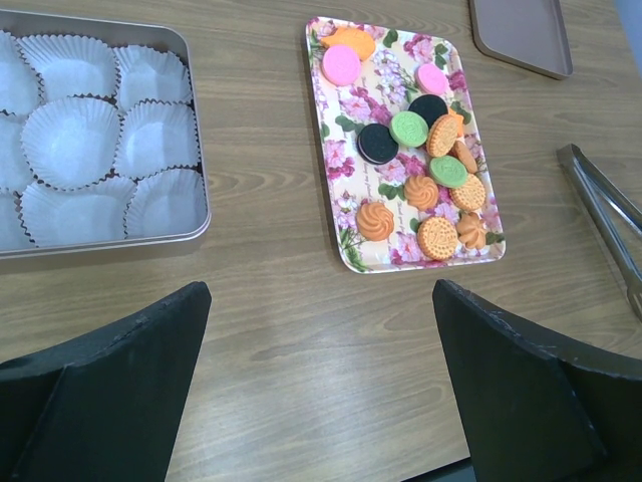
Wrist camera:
> Could you tell me the width of the orange swirl cookie at <375, 220>?
Roughly 39mm
> Quick one: the orange swirl cookie at <375, 220> or the flowered tray, which is farther out from the camera?
The flowered tray
